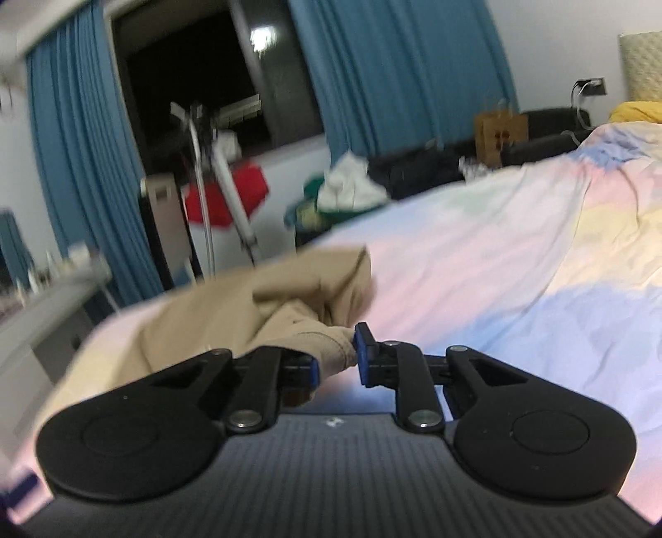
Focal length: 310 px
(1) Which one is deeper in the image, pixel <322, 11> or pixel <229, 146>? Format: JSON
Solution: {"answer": "pixel <229, 146>"}
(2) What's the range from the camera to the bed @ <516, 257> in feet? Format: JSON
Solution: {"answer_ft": 1}
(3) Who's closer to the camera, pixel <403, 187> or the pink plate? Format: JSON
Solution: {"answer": null}
